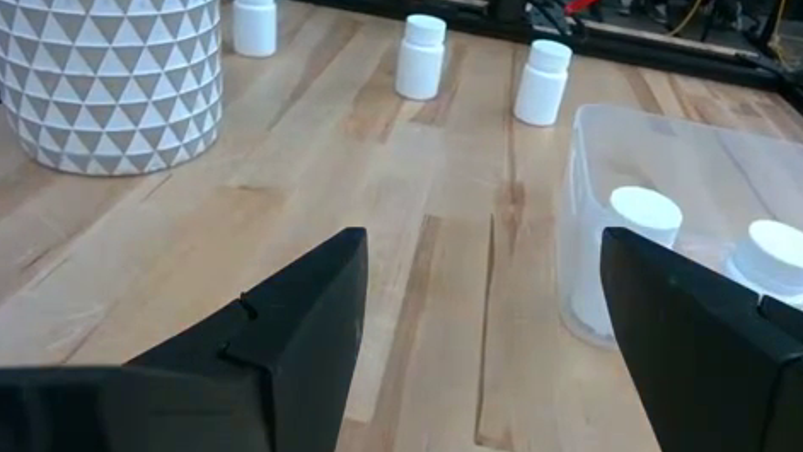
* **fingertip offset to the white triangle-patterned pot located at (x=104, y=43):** left: 19.9 cm / up: 1.0 cm / forward: 21.0 cm
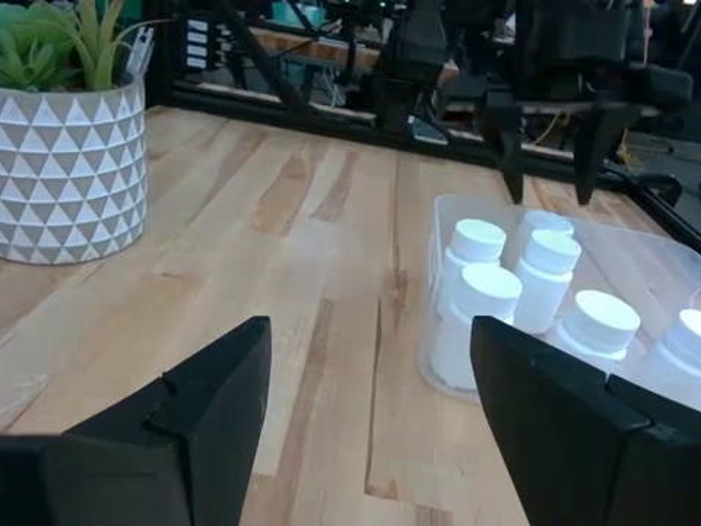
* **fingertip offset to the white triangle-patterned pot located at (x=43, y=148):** left: 19.9 cm / up: 1.7 cm / forward: 20.9 cm
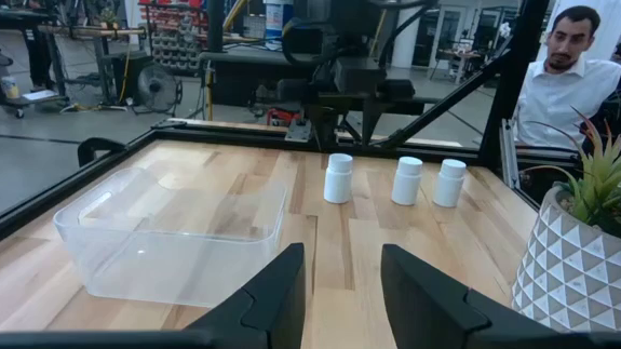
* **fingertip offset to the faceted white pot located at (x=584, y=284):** right: 20.7 cm / down: 10.5 cm / forward: 14.1 cm
